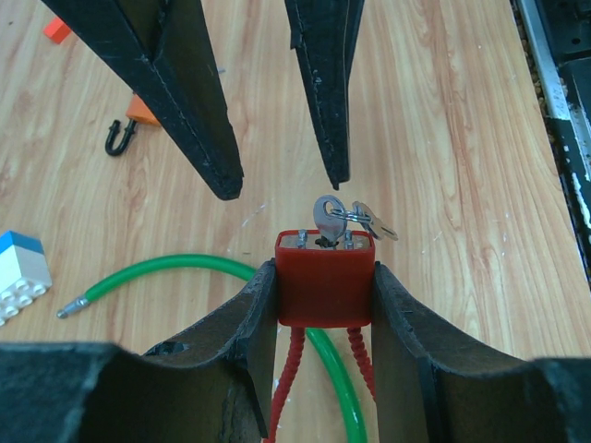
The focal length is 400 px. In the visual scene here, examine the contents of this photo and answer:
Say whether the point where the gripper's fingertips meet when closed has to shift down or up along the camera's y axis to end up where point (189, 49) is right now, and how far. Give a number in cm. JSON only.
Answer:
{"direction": "up", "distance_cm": 6.3}

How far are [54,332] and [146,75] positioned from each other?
36.0 centimetres

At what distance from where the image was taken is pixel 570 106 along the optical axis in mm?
282

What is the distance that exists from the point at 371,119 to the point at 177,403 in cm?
31.9

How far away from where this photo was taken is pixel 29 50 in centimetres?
57.4

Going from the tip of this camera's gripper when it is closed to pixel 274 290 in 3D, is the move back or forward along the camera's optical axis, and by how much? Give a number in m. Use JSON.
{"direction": "back", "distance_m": 0.026}

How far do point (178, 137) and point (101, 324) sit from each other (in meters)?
0.309

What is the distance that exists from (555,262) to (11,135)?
1.936 feet

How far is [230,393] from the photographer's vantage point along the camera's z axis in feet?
0.211

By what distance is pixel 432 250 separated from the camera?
0.915 feet

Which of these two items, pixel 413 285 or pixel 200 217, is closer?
pixel 413 285

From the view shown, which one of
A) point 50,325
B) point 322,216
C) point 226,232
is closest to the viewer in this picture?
point 322,216

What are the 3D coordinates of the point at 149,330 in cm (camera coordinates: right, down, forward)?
(-11.9, 9.0, 33.8)

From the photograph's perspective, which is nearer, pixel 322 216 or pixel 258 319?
pixel 258 319

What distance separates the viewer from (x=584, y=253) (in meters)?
0.244

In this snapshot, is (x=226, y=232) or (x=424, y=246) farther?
(x=226, y=232)

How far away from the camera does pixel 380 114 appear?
33.7cm

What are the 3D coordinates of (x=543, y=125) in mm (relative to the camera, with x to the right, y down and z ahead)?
(187, -73, 284)

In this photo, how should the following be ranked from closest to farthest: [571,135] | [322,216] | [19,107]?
1. [322,216]
2. [571,135]
3. [19,107]

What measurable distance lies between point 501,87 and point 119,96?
0.399 meters

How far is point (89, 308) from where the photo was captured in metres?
0.368

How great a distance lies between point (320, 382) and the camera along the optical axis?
273mm

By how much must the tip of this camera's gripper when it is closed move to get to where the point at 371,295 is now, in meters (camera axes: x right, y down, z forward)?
(0.014, 0.006, -0.016)

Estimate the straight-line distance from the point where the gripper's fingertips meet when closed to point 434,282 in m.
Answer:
0.150

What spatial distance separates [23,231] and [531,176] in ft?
1.579

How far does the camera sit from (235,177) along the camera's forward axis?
11.7 centimetres

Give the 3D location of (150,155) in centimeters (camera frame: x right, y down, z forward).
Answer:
(-14.3, -6.6, 41.4)
